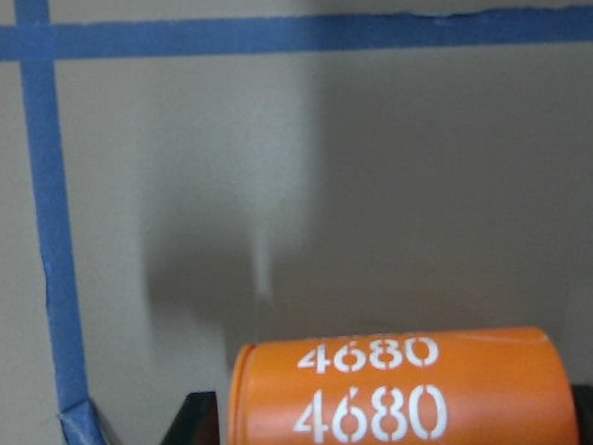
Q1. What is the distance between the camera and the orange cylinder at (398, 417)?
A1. About 12.5cm.

